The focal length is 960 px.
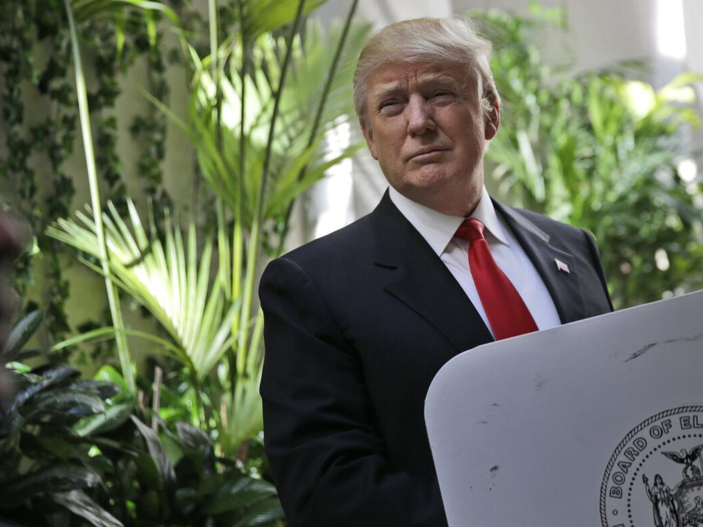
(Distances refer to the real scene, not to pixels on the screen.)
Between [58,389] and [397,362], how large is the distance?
1381 millimetres

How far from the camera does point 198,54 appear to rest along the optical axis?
15.4 ft

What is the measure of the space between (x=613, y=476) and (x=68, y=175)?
3.36 metres

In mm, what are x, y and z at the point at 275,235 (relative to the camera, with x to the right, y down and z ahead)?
(-391, -145, 4921)

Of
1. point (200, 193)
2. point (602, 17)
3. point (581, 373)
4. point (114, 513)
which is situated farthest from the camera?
point (602, 17)

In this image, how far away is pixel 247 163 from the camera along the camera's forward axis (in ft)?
12.0

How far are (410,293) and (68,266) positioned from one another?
8.82 ft

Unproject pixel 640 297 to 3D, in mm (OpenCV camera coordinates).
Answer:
(1953, 232, 6466)

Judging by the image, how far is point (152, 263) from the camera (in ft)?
11.1

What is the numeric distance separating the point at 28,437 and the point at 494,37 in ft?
11.4

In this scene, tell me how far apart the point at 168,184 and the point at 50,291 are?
954 mm

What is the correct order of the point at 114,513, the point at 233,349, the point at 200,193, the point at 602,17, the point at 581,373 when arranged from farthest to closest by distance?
1. the point at 602,17
2. the point at 200,193
3. the point at 233,349
4. the point at 114,513
5. the point at 581,373

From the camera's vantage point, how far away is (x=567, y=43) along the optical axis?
26.5 ft

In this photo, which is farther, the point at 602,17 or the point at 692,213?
the point at 602,17

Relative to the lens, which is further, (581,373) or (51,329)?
(51,329)

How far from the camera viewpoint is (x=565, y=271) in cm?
181

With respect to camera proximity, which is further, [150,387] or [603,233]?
[603,233]

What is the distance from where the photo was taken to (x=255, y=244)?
3.28 metres

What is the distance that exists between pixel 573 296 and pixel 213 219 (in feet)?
10.2

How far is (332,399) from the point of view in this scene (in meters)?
1.43

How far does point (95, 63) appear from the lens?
4162 millimetres

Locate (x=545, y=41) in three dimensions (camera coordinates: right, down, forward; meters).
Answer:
(1.63, -1.86, 8.00)

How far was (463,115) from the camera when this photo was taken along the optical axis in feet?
5.73
